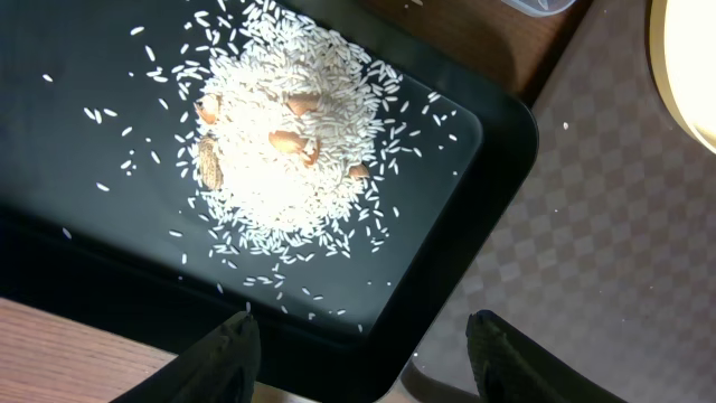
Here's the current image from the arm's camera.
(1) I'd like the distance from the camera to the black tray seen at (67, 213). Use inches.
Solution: 7.7 in from the camera.
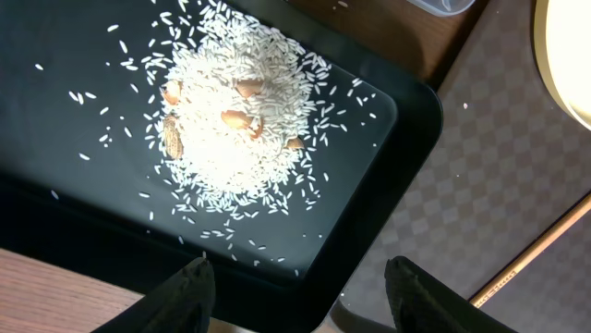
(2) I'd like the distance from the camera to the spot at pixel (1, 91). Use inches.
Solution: 7.0 in from the camera.
